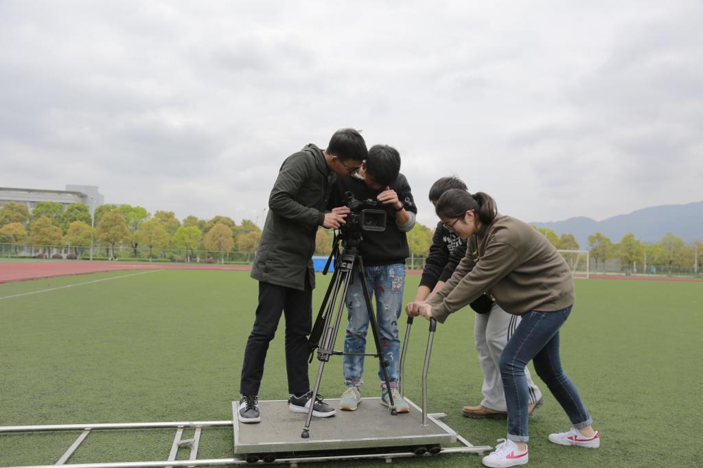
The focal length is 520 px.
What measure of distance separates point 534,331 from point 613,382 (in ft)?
8.88

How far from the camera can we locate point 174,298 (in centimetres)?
1316

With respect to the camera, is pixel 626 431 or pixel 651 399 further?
pixel 651 399

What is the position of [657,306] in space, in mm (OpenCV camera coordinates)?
(8467, 2005, 14391)

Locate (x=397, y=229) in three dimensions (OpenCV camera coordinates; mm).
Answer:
(325, -32, 3695)

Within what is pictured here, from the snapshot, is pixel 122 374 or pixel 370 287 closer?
pixel 370 287

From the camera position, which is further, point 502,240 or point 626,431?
point 626,431

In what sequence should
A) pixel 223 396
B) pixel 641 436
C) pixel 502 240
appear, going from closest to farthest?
pixel 502 240, pixel 641 436, pixel 223 396

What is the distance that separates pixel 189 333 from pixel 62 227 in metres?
80.3

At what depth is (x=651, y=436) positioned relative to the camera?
3439 millimetres

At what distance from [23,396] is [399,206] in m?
3.26

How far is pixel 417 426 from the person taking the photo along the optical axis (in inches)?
125

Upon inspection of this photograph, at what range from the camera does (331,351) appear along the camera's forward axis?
10.3 feet

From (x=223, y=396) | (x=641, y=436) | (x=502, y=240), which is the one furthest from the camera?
(x=223, y=396)

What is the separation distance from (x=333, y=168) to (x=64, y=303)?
9833 millimetres

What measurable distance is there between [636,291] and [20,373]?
23.1 meters

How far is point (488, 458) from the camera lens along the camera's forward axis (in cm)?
290

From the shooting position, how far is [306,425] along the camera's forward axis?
295cm

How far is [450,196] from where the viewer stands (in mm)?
3018

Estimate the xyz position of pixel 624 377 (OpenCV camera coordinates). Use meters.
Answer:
(2.77, 1.46, 5.28)

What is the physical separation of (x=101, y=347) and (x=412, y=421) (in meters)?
4.47

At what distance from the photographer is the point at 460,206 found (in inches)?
118

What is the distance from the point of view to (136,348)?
20.5ft
